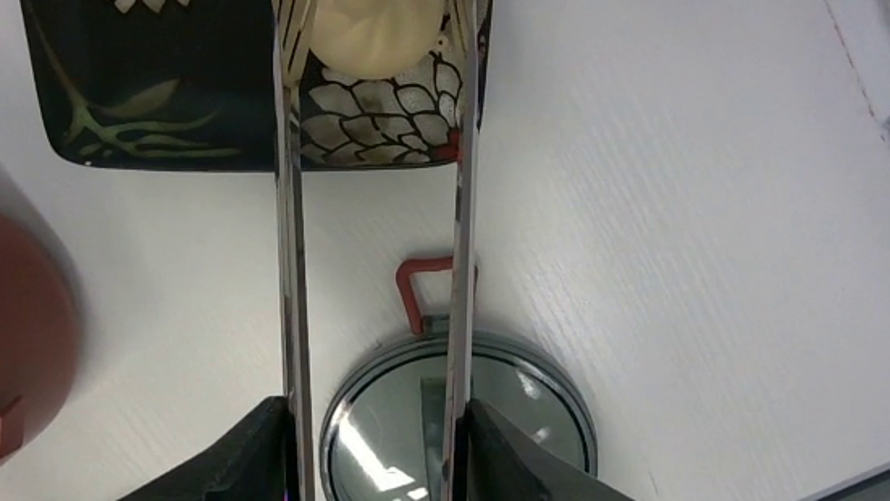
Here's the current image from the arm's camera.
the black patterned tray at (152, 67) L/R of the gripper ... left
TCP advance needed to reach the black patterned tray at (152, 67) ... 18.4 centimeters
